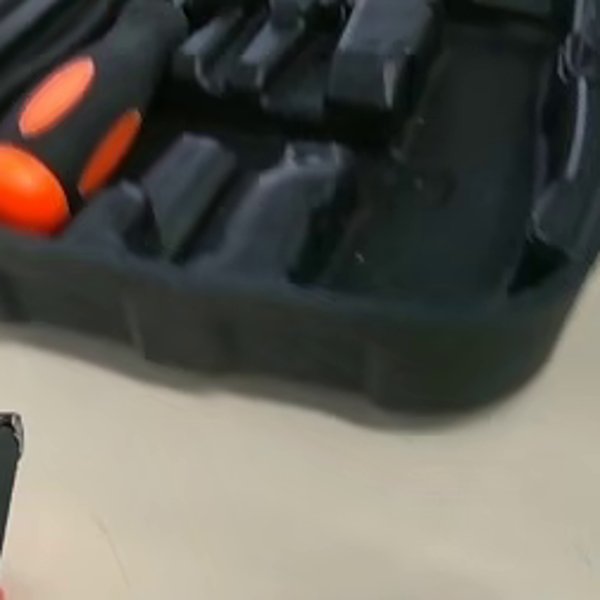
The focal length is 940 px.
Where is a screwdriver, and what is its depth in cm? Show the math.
Position in the image: (60, 141)
Opposite edges: (51, 73), (128, 151)
Apparent span = √((128 - 51)² + (151 - 73)²) = 110 px
Physical span ≈ 2.4 cm
Distance = focal length × physical span / apparent span = 940 × 2.4 / 110 = 20.5 cm
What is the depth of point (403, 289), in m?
0.186
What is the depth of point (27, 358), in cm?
17.7
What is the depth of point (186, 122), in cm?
22.3
